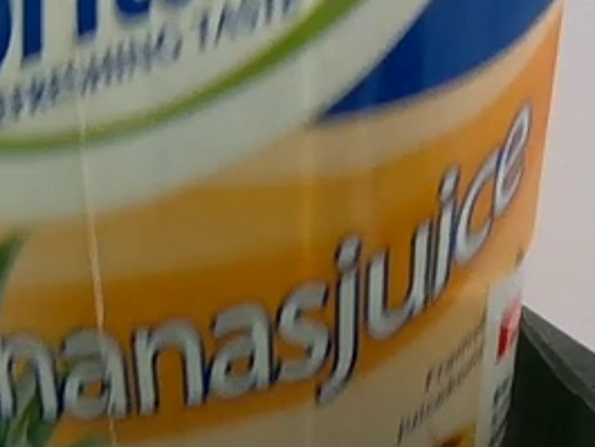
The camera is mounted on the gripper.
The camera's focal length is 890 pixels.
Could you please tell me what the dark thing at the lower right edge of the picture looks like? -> It is a dark, blackish shape at the edge, possibly part of the gripper.
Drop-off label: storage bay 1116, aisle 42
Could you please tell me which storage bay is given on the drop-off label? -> Storage bay 1116
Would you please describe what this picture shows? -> It shows a slightly blurry close-up of a curved container with an orange, white and blue label, with a pale background and a dark shape at the lower right.
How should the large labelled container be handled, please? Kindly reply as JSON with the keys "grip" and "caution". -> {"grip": "hold it gently but firmly around its sides", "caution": "keep it upright in case it contains liquid"}
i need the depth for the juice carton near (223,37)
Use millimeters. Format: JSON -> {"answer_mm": 69}
